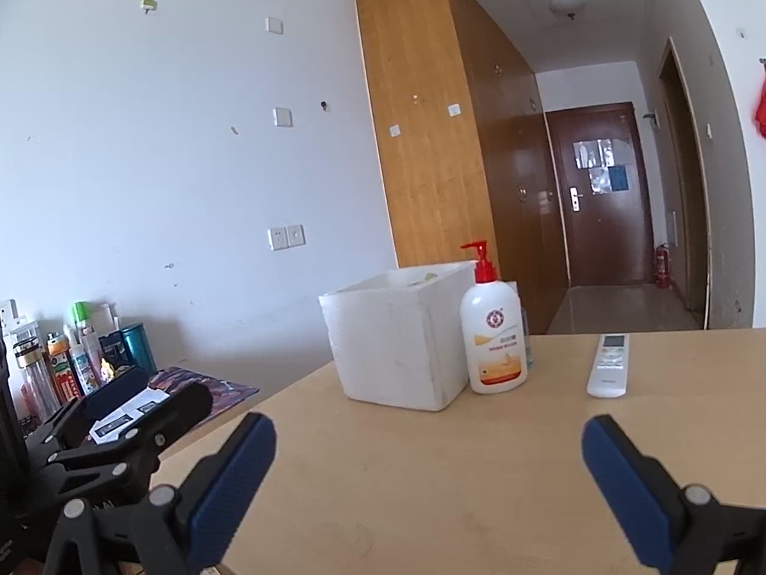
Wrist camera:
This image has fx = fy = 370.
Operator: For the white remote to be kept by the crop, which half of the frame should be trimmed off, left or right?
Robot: Left.
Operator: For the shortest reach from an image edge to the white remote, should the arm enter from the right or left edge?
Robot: Right.
